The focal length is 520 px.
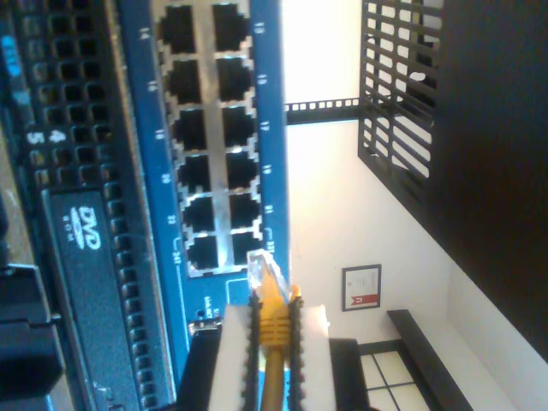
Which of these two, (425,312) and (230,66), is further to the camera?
(425,312)

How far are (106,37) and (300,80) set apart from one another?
6.830 ft

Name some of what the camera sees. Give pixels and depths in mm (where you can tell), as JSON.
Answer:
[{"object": "small brittle clear plug", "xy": [264, 270]}, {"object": "DVD drive", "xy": [86, 257], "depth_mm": 155}, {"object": "blue switch", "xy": [140, 127], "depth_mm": 152}, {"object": "cable", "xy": [272, 321]}]

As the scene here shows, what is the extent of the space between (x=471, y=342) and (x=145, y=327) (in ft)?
9.452

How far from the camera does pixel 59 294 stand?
0.158 metres

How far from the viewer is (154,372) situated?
6.91 inches

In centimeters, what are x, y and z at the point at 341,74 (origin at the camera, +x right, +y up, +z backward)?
(25.2, 53.5, -216.1)

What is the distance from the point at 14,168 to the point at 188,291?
0.067 m

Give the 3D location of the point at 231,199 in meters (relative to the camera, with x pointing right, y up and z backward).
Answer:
(-0.016, 0.001, -0.169)

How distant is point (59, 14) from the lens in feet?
0.421

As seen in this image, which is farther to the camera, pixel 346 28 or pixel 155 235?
pixel 346 28

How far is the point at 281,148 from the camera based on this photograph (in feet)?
0.537

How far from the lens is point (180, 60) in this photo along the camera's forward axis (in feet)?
0.485

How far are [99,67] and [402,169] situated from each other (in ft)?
1.225

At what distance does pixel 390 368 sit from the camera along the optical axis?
9.005 ft

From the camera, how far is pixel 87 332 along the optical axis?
165 millimetres

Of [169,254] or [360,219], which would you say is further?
[360,219]

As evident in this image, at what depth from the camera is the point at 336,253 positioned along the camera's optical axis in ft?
8.814
